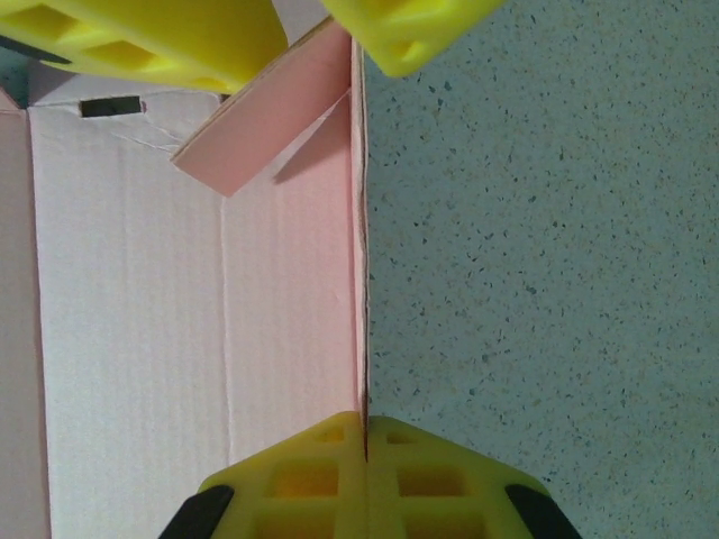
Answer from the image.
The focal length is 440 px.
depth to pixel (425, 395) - 20.0 centimeters
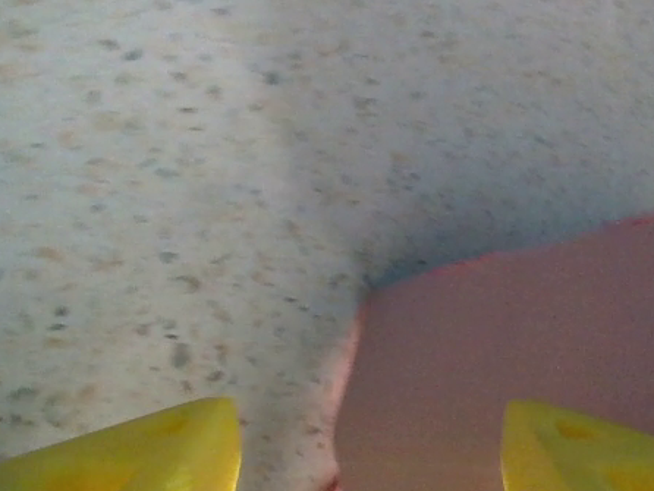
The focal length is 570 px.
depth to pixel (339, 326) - 14.6 centimeters
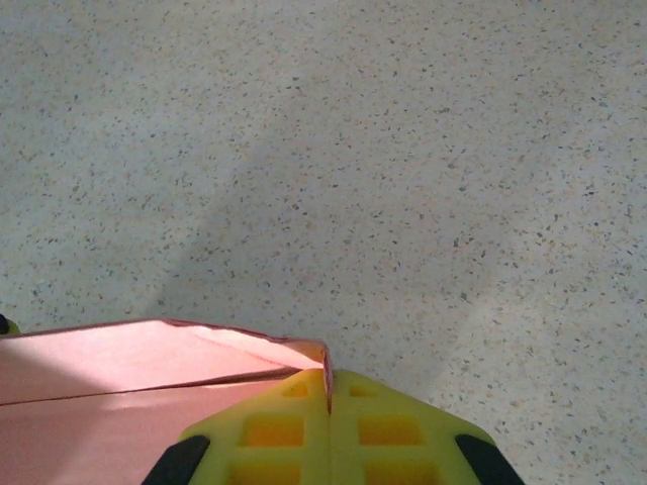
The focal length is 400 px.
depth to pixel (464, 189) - 24.2 centimeters
